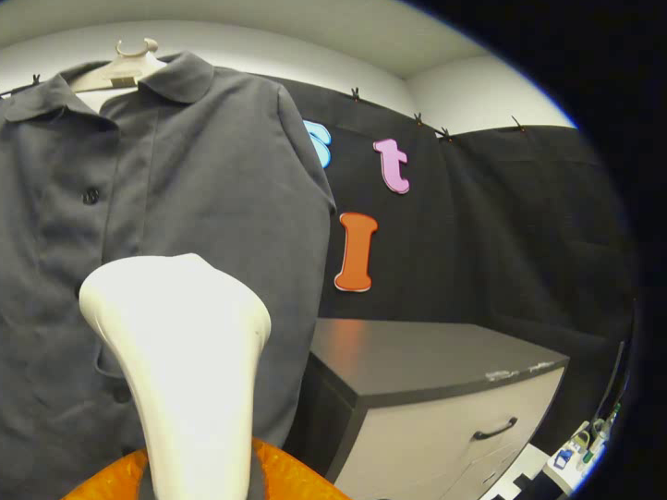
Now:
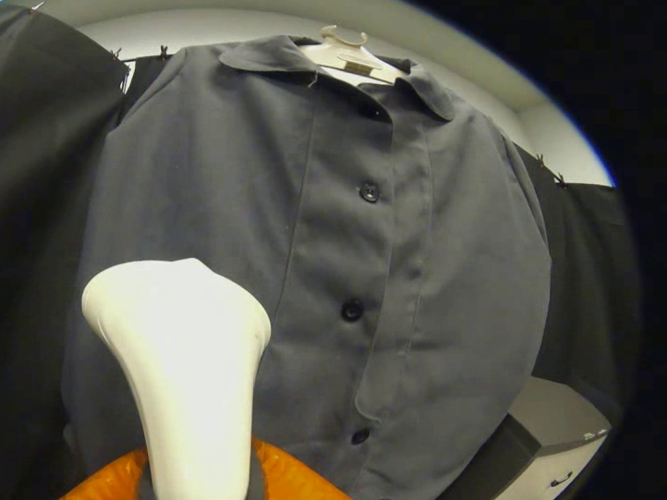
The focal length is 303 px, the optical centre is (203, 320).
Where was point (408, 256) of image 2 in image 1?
[126, 238]
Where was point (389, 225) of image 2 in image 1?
[102, 219]
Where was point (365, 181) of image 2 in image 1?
[88, 188]
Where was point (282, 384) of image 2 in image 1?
[50, 359]
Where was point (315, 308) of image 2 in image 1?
[57, 295]
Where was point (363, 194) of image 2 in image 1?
[85, 199]
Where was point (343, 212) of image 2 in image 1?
[67, 219]
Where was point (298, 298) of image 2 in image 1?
[45, 291]
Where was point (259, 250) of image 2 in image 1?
[16, 263]
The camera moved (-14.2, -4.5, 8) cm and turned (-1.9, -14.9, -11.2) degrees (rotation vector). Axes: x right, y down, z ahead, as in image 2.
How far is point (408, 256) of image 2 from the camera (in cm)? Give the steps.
Match in image 1: (126, 238)
Lens distortion: too large to triangulate
Estimated depth ≈ 19.0 cm
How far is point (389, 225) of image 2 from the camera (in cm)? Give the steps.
Match in image 1: (102, 219)
Lens distortion: too large to triangulate
Estimated depth ≈ 18.9 cm
